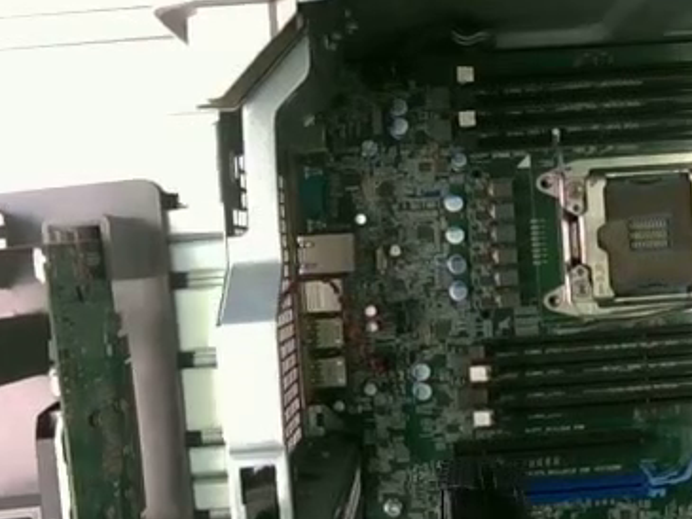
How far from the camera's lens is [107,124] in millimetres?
388

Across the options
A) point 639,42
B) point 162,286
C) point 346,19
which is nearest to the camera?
point 346,19

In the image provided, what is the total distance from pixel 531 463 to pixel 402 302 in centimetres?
9.8

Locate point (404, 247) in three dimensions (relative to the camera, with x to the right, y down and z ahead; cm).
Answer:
(2.8, -0.6, 35.5)

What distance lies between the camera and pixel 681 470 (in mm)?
335

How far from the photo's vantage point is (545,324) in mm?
348

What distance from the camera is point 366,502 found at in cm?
35.9

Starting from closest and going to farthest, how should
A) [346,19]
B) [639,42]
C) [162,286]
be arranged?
[346,19] < [639,42] < [162,286]

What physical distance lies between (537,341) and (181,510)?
19.4cm

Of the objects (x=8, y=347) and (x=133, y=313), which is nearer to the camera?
(x=8, y=347)

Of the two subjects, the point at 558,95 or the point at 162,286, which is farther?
the point at 162,286

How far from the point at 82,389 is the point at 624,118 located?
26.8cm

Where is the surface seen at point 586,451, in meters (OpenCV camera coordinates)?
(0.114, 0.091, 0.345)

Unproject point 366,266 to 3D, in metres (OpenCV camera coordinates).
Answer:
(0.011, 0.003, 0.357)

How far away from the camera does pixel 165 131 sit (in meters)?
0.39

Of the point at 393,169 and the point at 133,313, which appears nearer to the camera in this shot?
the point at 393,169

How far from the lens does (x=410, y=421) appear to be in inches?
14.01

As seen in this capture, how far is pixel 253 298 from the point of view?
0.22m

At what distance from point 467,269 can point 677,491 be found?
14.7cm

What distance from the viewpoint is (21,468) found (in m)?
0.38

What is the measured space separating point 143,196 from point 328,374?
12.9 cm

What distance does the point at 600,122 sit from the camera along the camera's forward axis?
343 mm

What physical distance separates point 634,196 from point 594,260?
0.04 m
